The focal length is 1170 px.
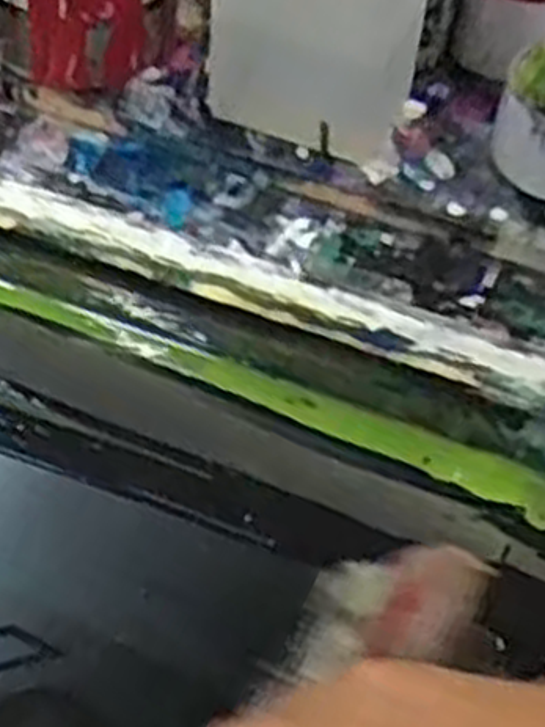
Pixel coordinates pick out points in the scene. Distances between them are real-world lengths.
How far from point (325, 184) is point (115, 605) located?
0.265 metres

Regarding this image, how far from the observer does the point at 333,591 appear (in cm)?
44.0

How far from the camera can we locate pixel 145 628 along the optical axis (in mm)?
458

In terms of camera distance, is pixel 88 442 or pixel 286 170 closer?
pixel 88 442

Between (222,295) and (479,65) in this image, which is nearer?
(222,295)

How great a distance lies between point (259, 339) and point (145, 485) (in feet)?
0.269

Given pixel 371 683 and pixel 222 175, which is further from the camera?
pixel 222 175

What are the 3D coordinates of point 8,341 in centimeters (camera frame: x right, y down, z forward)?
(-12.5, -1.1, 54.5)

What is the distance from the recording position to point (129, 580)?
46.9 centimetres

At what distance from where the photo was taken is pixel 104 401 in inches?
20.82

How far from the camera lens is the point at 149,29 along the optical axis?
652 mm

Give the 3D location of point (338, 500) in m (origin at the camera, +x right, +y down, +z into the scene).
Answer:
(0.028, 0.058, 0.504)

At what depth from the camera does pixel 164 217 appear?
613 mm

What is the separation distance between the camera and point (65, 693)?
438 mm

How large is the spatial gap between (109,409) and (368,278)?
0.154m

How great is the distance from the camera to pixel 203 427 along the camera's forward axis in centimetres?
52.4

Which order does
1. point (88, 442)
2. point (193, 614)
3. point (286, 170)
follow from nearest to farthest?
point (193, 614), point (88, 442), point (286, 170)

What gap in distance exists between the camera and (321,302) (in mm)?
514

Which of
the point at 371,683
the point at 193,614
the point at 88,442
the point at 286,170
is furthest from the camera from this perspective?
the point at 286,170

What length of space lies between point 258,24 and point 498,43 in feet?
0.465

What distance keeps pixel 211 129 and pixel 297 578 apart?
271 millimetres

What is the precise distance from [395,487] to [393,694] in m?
0.172

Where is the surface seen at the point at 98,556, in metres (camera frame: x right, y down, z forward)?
(-0.072, 0.080, 0.475)
